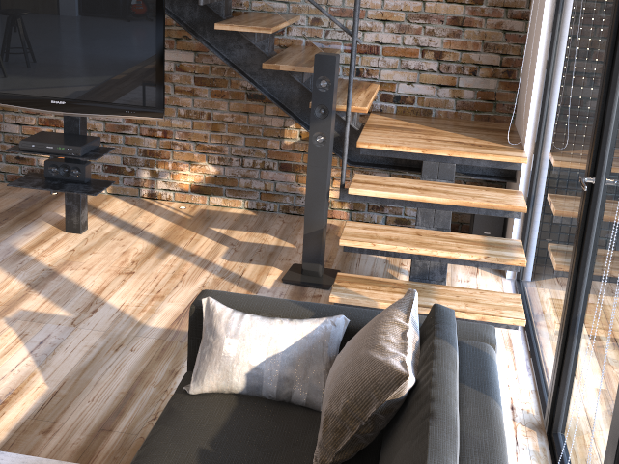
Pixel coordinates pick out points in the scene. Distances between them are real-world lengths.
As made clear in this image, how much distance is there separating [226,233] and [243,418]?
274 centimetres

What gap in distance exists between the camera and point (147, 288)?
4.34 metres

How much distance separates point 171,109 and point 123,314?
192 cm

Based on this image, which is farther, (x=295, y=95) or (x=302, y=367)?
(x=295, y=95)

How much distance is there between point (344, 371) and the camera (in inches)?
93.8

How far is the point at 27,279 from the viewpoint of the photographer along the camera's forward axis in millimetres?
4352

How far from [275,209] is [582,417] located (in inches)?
122

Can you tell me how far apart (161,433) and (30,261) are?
2.40 m

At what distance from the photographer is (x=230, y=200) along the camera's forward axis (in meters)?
5.68

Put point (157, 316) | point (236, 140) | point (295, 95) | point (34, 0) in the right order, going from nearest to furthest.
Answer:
point (157, 316), point (34, 0), point (295, 95), point (236, 140)

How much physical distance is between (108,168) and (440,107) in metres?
2.24

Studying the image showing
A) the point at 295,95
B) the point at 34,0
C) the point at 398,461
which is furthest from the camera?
the point at 295,95

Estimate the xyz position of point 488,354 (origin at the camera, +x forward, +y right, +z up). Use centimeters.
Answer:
(260, 54, -37)

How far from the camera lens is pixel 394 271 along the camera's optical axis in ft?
15.7

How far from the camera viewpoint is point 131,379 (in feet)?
11.4

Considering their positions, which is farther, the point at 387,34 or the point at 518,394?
the point at 387,34

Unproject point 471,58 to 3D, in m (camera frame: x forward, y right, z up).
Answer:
(5.15, 0.98, 1.05)

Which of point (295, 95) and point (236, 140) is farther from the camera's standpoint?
point (236, 140)

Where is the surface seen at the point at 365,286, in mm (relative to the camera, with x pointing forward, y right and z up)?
(4085, 265, -256)

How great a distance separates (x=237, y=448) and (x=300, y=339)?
0.40 metres

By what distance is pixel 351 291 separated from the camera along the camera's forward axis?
4009 millimetres

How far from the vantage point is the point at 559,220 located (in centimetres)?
361

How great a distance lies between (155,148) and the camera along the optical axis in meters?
5.64
